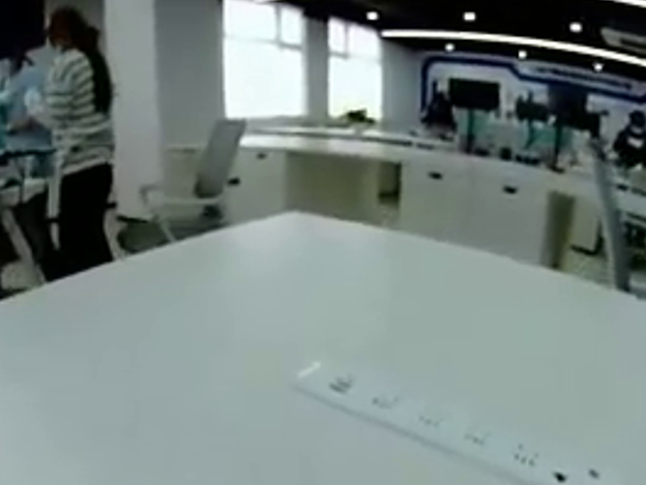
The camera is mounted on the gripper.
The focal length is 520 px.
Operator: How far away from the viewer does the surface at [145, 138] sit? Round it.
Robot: 370cm from the camera.
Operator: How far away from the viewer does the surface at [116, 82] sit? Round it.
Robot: 372cm from the camera.
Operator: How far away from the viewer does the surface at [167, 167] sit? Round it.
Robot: 365cm from the camera.
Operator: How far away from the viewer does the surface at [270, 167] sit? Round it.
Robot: 308cm from the camera.
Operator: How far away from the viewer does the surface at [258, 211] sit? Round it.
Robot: 318cm from the camera.
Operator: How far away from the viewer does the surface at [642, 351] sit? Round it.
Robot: 56cm from the camera.
